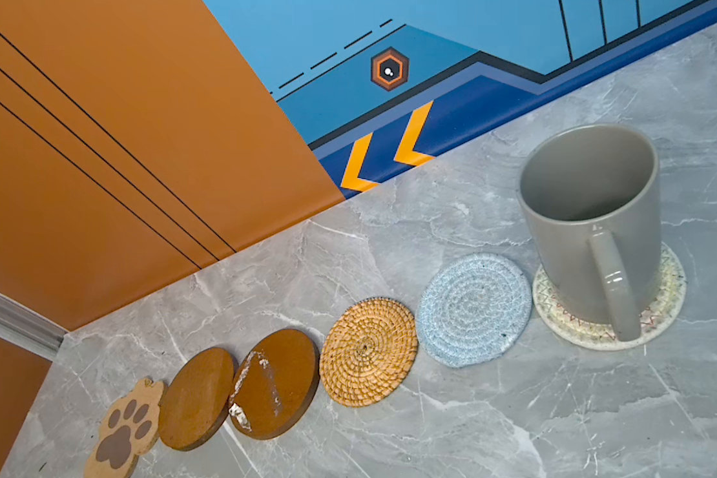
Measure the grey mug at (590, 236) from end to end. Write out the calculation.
Physical span ≈ 12.9 cm
Opposite edges: (587, 126), (593, 322)
Span in pixels = sqrt((593 - 587)^2 + (322 - 126)^2) = 196 px
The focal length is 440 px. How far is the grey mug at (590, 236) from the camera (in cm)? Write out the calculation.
Depth = focal length * physical span / span in pixels = 440 * 12.9 / 196 = 29.0 cm
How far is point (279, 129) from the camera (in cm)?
54.2
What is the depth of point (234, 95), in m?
0.51
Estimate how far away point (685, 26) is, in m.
0.48
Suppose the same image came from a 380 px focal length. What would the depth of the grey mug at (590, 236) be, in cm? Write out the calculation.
Depth = focal length * physical span / span in pixels = 380 * 12.9 / 196 = 25.0 cm
